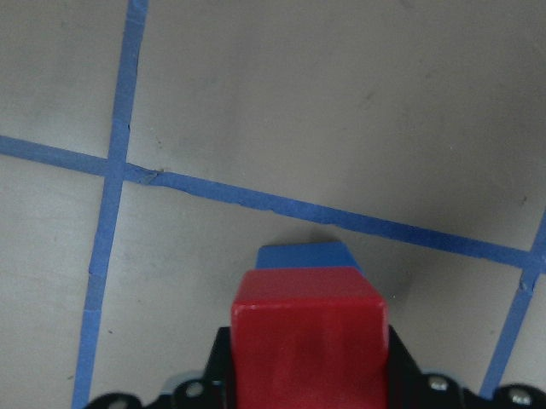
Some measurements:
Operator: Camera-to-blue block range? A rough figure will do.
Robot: 20 centimetres
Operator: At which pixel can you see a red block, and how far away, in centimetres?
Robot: (309, 334), 13 centimetres
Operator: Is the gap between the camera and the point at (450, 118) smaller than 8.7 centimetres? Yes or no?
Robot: no
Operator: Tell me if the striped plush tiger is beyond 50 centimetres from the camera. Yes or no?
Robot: I can't answer that: there isn't a striped plush tiger in the photo.
